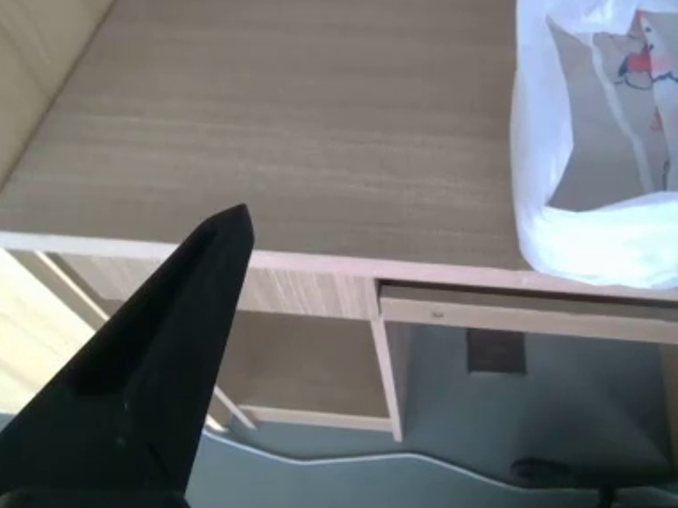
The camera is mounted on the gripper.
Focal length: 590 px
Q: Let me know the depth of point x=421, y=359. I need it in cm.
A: Close to 112.0cm.
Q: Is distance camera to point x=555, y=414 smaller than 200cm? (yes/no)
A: yes
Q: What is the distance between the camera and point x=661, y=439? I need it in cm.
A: It's about 97.8cm away.
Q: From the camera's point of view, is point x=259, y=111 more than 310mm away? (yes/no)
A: yes
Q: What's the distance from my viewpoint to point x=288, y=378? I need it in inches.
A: Close to 39.7in.
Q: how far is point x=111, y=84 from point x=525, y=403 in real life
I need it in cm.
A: I'd say 84.5cm.
